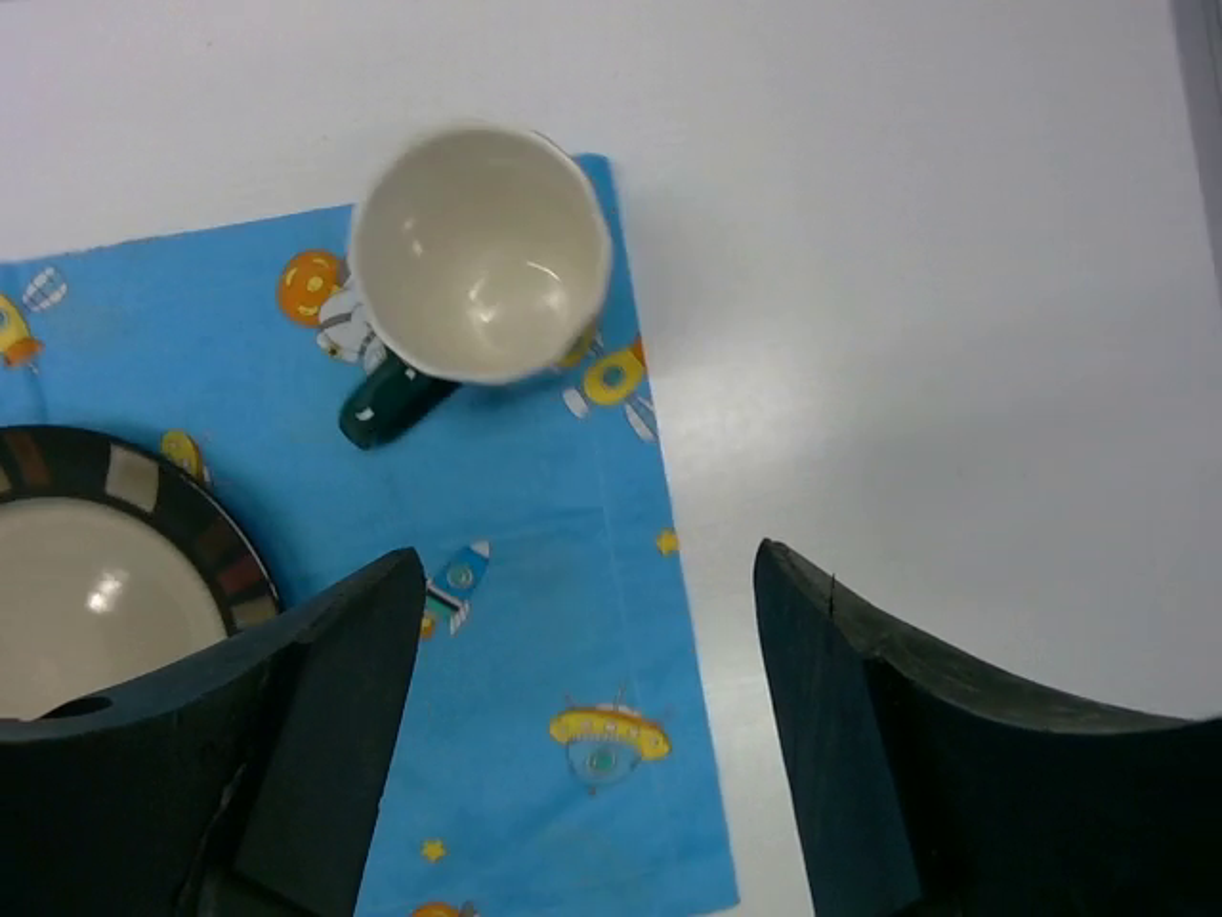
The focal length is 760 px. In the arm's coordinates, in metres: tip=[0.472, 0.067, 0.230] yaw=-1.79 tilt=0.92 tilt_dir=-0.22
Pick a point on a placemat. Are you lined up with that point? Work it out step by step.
Placemat: at (554, 778)
Going straight down, the gripper lands at: (603, 526)
Error right in the image ≈ -0.024 m
Error up in the image ≈ -0.118 m
Image right, in the arm's axes = (cos(yaw), sin(yaw)) = (cos(-1.79), sin(-1.79)) = (-0.217, -0.976)
Image up, in the arm's axes = (-sin(yaw), cos(yaw)) = (0.976, -0.217)
Move = error right × image right + error up × image up = -0.024 × (-0.217, -0.976) + (-0.118) × (0.976, -0.217) = (-0.110, 0.049) m
New position = tip + move = (0.472, 0.067) + (-0.110, 0.049) = (0.362, 0.116) m
Length of the move = √((-0.110)² + 0.049²) = 0.120 m
Lined up (within 0.02 m)? 0.120 ≥ 0.02, so no
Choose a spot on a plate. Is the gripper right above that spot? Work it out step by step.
Plate: at (128, 572)
Going straight down, the gripper lands at: (603, 526)
Error right in the image ≈ -0.214 m
Error up in the image ≈ -0.020 m
Image right, in the arm's axes = (cos(yaw), sin(yaw)) = (cos(-1.79), sin(-1.79)) = (-0.217, -0.976)
Image up, in the arm's axes = (-sin(yaw), cos(yaw)) = (0.976, -0.217)
Move = error right × image right + error up × image up = -0.214 × (-0.217, -0.976) + (-0.020) × (0.976, -0.217) = (0.027, 0.213) m
New position = tip + move = (0.472, 0.067) + (0.027, 0.213) = (0.499, 0.280) m
Length of the move = √(0.027² + 0.213²) = 0.215 m
Lined up (within 0.02 m)? 0.215 ≥ 0.02, so no
